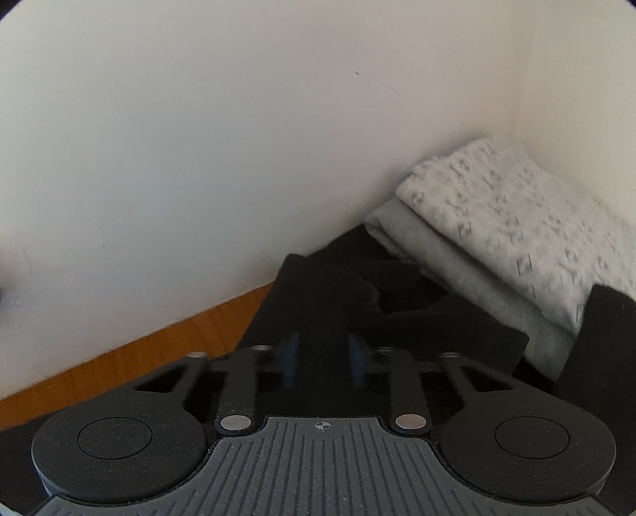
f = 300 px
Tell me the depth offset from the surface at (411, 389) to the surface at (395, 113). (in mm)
By about 140 mm.
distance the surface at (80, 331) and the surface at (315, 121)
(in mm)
About 218 mm.
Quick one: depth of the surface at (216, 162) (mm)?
About 155 mm from the camera.
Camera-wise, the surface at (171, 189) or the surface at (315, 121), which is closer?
The surface at (171, 189) is closer.
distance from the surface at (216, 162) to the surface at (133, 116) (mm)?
Close to 57 mm.
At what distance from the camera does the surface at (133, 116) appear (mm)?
The depth is 113 mm.
